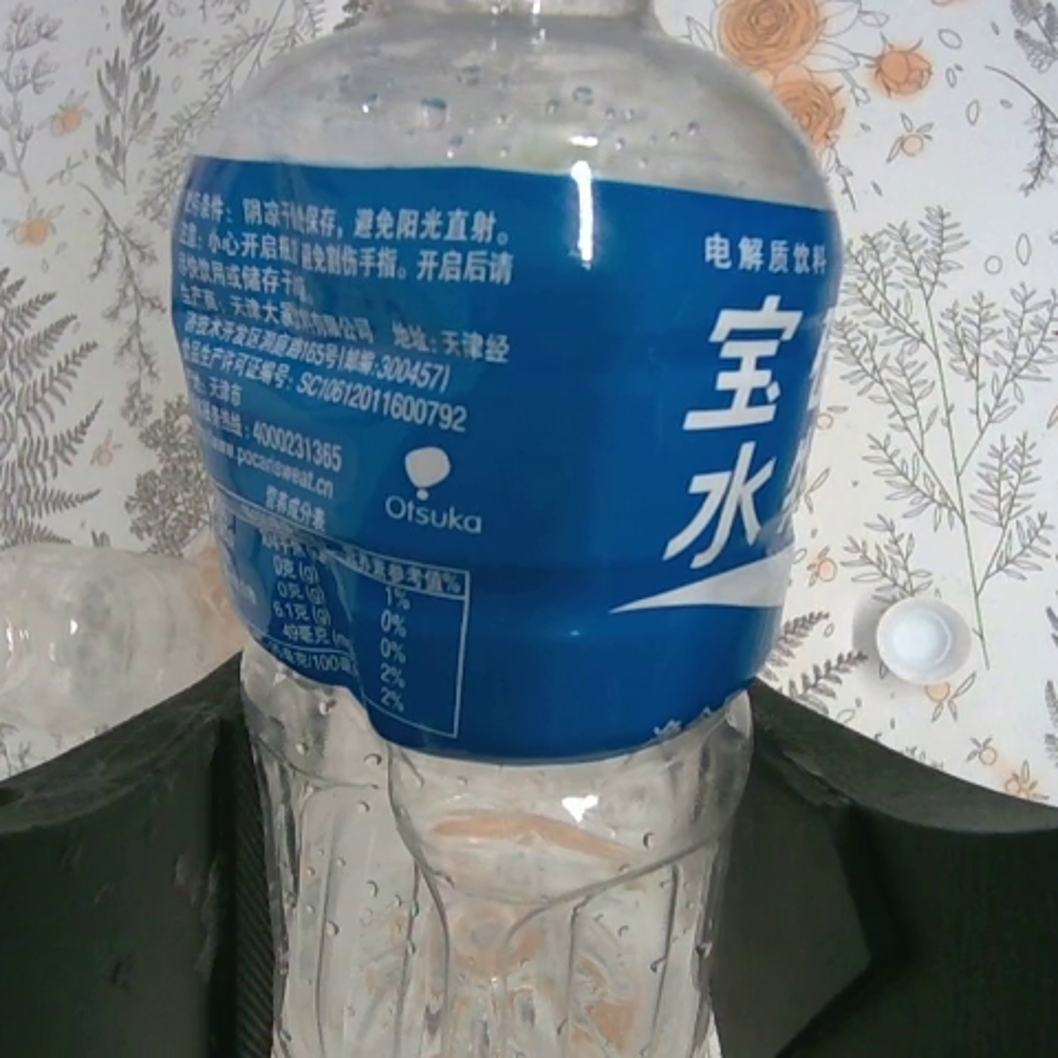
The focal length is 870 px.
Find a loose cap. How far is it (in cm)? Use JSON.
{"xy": [924, 640], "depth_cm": 31.1}
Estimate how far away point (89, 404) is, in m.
0.41
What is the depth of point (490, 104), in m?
0.06
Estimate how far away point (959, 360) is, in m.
0.32
